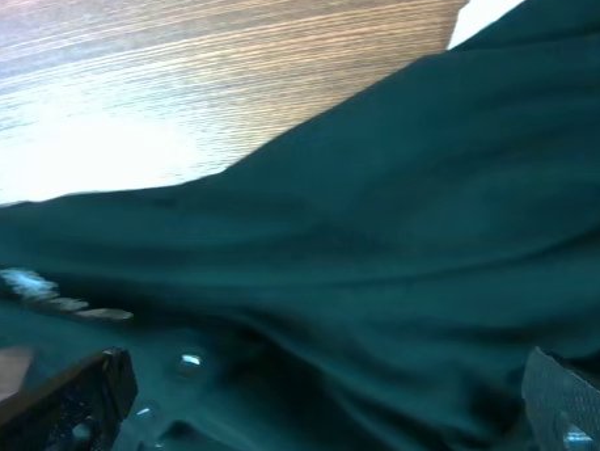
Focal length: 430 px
### What's the approach distance from the fingertips to the dark cloth at <497, 213>?
A: 0.101 m B: 0.071 m C: 0.050 m D: 0.145 m
D

### What's the horizontal offset of the dark cloth at <497, 213> from the tool tip in this view?
A: right by 0.093 m B: left by 0.093 m
A

